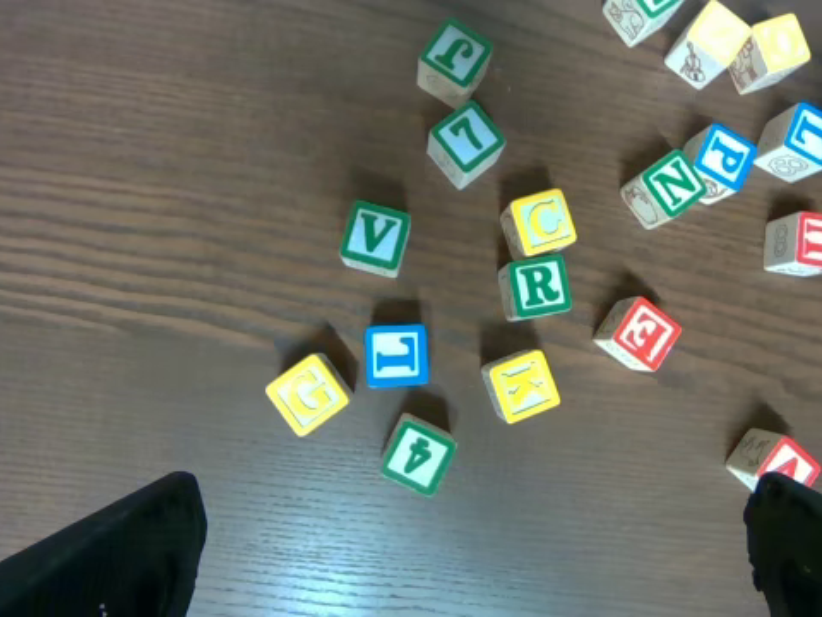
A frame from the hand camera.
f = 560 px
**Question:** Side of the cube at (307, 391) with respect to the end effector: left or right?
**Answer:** Left.

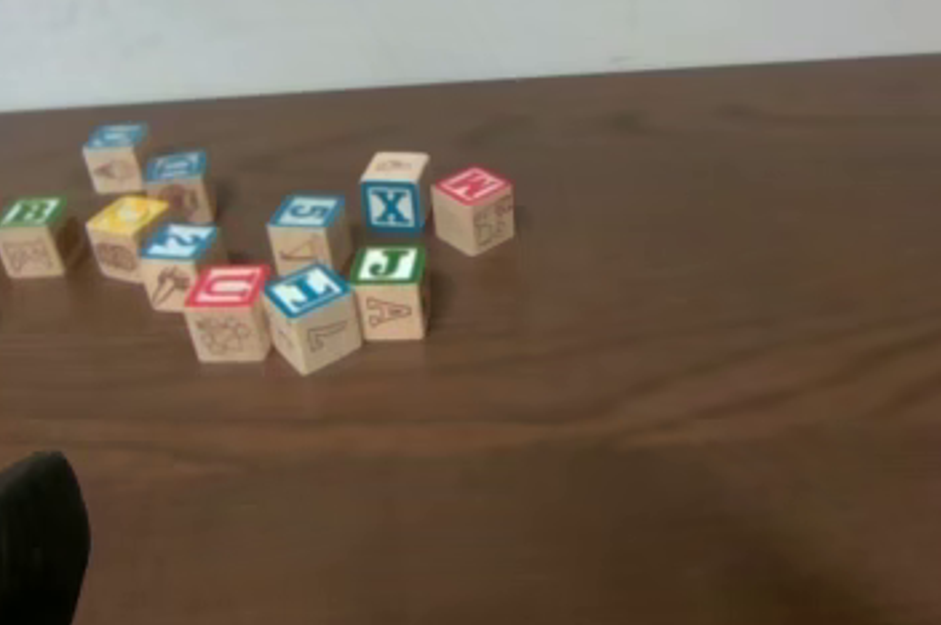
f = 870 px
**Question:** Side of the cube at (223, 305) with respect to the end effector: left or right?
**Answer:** Left.

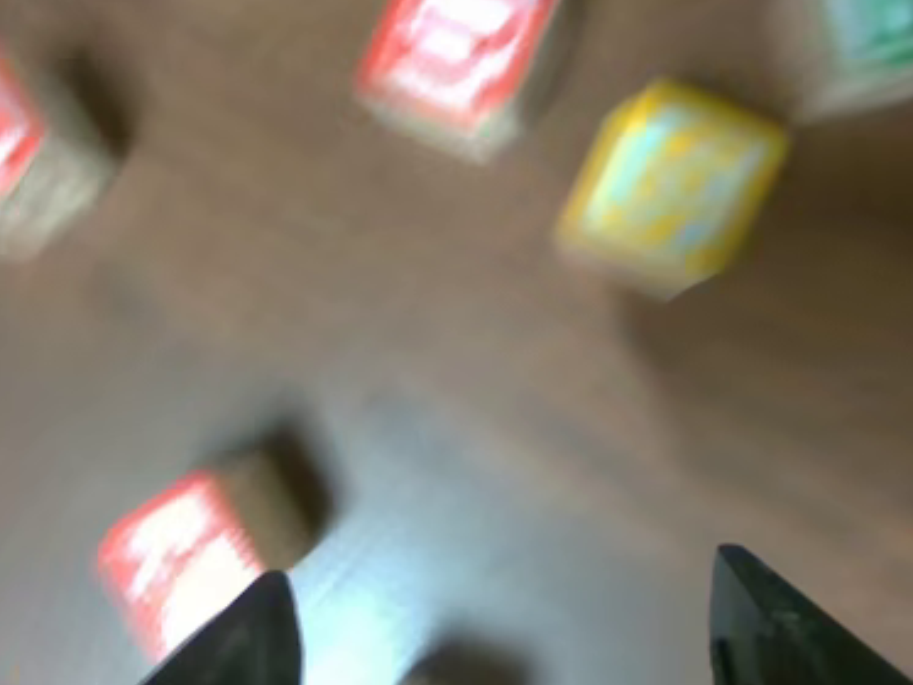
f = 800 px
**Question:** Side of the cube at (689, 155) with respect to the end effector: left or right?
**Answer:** Right.

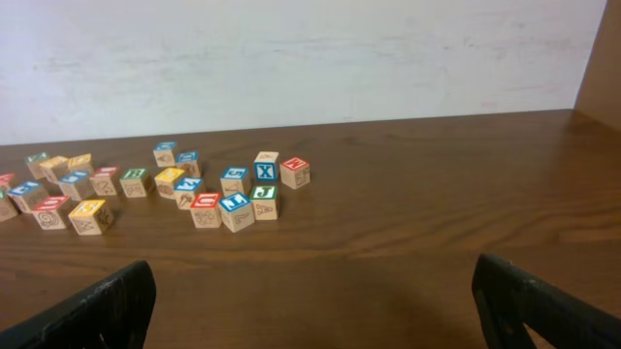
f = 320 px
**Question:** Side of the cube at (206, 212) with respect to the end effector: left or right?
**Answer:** Left.

